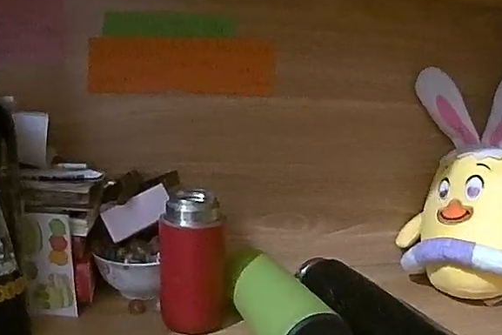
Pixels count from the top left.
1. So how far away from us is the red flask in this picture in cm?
46.8 cm
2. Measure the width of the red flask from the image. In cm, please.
5.9 cm
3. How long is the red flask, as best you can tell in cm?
13.5 cm
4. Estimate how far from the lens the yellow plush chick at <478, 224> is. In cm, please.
54.0 cm
